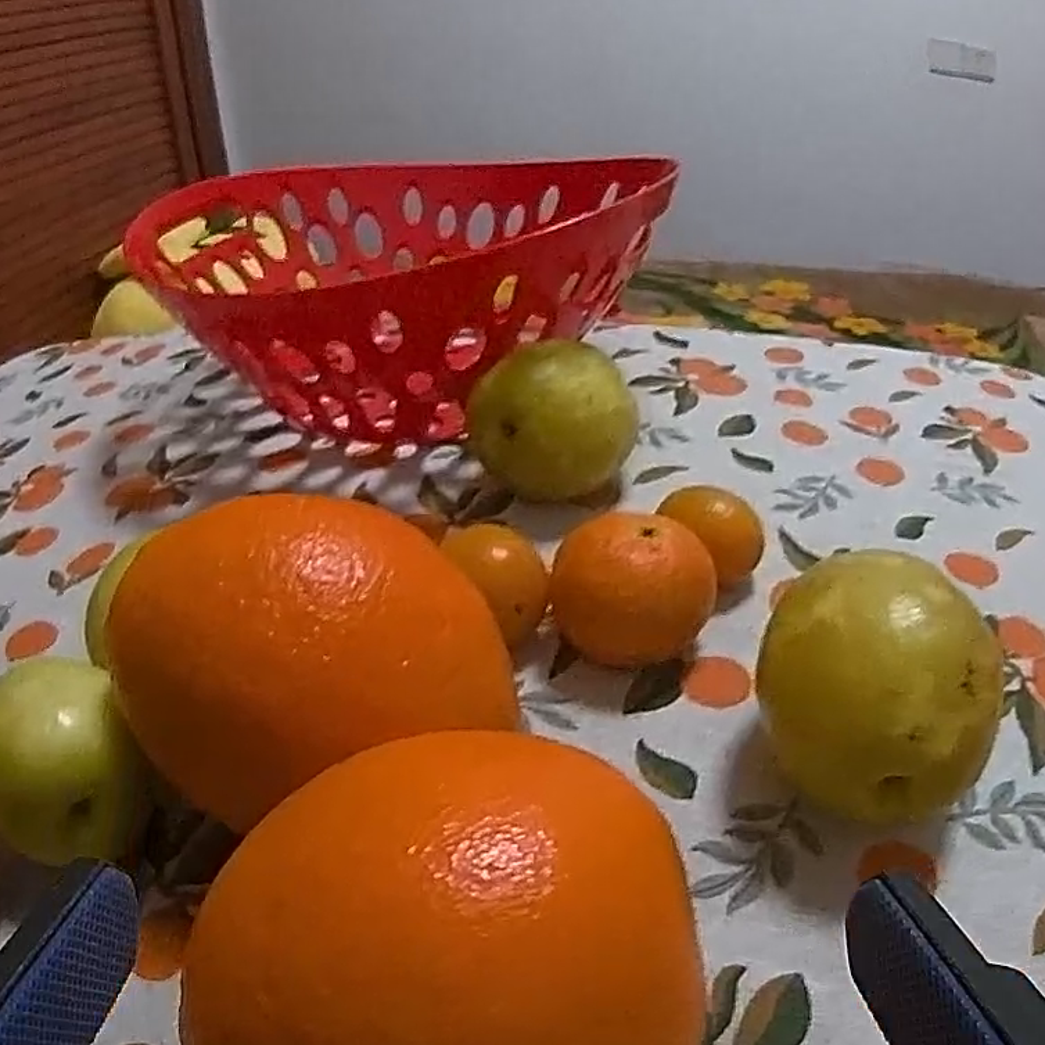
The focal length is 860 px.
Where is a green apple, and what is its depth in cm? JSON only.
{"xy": [550, 413], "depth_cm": 28.0}
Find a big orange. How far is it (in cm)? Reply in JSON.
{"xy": [442, 976], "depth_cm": 9.6}
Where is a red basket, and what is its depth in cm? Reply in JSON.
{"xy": [358, 294], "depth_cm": 26.0}
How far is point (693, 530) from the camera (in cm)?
25.5
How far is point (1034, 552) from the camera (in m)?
0.272
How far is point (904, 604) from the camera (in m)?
0.170
